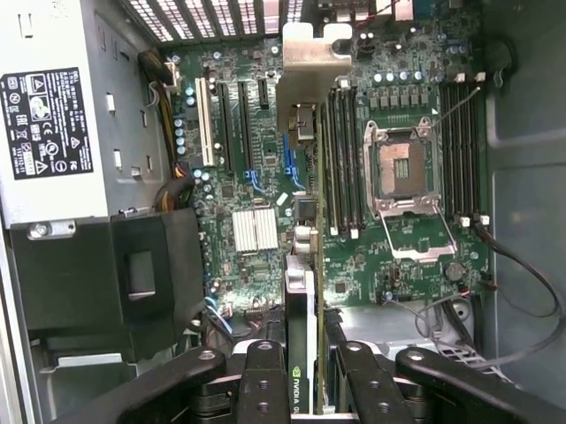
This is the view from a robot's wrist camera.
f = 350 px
**Question:** What's the straight distance from the surface at x=192, y=218 over to the socket at pixel x=403, y=168? Give it in m. Digits only.
**Answer:** 0.221

**Question:** Taking depth into account, what's the distance between the surface at x=181, y=340 and the gpu at pixel x=299, y=300? Give it in m. Digits only.
**Answer:** 0.234

**Question:** Is the socket at pixel x=403, y=168 more in the foreground than the gpu at pixel x=299, y=300?
**Answer:** no

**Question:** At what distance from the camera does the surface at x=192, y=218 appear? Give it in m. Digits only.
**Answer:** 0.331

**Question:** I'd like the distance from the camera to the surface at x=110, y=64. Give it in m. Digits only.
**Answer:** 0.246

**Question:** More than 0.2 m between the camera and the surface at x=556, y=188?
**Answer:** yes

**Question:** Looking at this photo, what's the depth of the surface at x=108, y=184? Give it in m. Digits only.
**Answer:** 0.226

